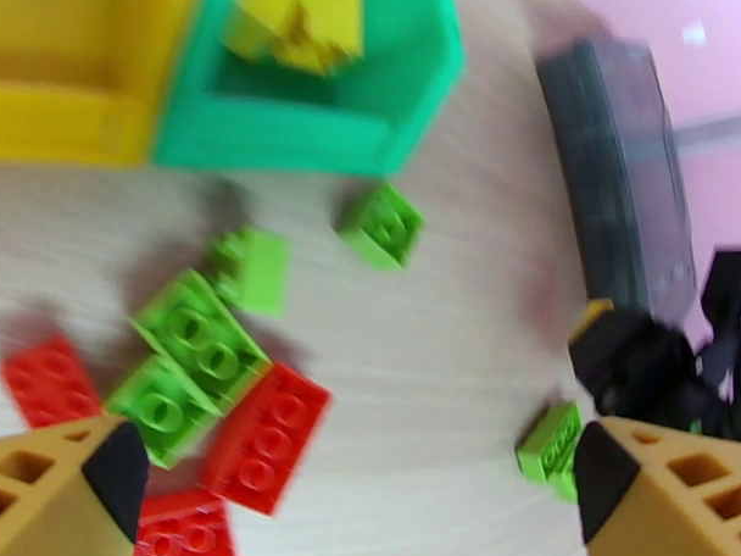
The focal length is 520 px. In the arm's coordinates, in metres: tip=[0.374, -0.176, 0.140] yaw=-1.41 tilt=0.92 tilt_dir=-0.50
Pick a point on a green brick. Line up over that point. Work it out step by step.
Green brick: pixel (188, 324)
Where the gripper would land: (178, 379)
Error right in the image ~ 0.007 m
Error up in the image ~ 0.020 m
Image right, in the arm's axes = (cos(yaw), sin(yaw)) = (cos(-1.41), sin(-1.41)) = (0.160, -0.987)
Image up, in the arm's axes = (-sin(yaw), cos(yaw)) = (0.987, 0.160)
Move = error right * image right + error up * image up = 0.007 * (0.160, -0.987) + 0.020 * (0.987, 0.160) = (0.021, -0.004) m
Target = tip + move = (0.374, -0.176) + (0.021, -0.004) = (0.395, -0.180) m
Distance to move = sqrt(0.021**2 + (-0.004)**2) = 0.021 m
Already lined up (within 0.02 m)? 0.021 >= 0.02, so no
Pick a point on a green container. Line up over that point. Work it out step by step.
Green container: pixel (238, 114)
Where the gripper would land: (178, 379)
Error right in the image ~ 0.009 m
Error up in the image ~ 0.096 m
Image right, in the arm's axes = (cos(yaw), sin(yaw)) = (cos(-1.41), sin(-1.41)) = (0.160, -0.987)
Image up, in the arm's axes = (-sin(yaw), cos(yaw)) = (0.987, 0.160)
Move = error right * image right + error up * image up = 0.009 * (0.160, -0.987) + 0.096 * (0.987, 0.160) = (0.096, 0.006) m
Target = tip + move = (0.374, -0.176) + (0.096, 0.006) = (0.470, -0.170) m
Distance to move = sqrt(0.096**2 + 0.006**2) = 0.096 m
Already lined up (within 0.02 m)? 0.096 >= 0.02, so no
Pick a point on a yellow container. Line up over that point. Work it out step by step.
Yellow container: pixel (24, 46)
Where the gripper would land: (178, 379)
Error right in the image ~ -0.073 m
Error up in the image ~ 0.123 m
Image right, in the arm's axes = (cos(yaw), sin(yaw)) = (cos(-1.41), sin(-1.41)) = (0.160, -0.987)
Image up, in the arm's axes = (-sin(yaw), cos(yaw)) = (0.987, 0.160)
Move = error right * image right + error up * image up = -0.073 * (0.160, -0.987) + 0.123 * (0.987, 0.160) = (0.110, 0.092) m
Target = tip + move = (0.374, -0.176) + (0.110, 0.092) = (0.484, -0.084) m
Distance to move = sqrt(0.110**2 + 0.092**2) = 0.143 m
Already lined up (within 0.02 m)? 0.143 >= 0.02, so no
